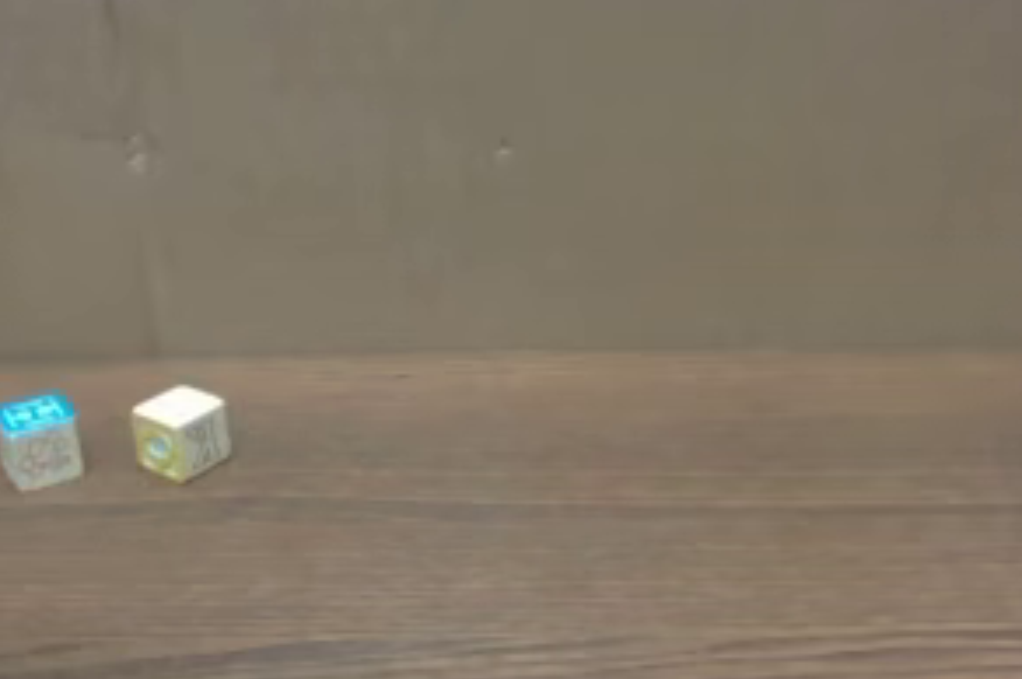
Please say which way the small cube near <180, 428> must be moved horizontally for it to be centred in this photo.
Right
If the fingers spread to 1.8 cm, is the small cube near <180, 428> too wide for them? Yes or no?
Yes
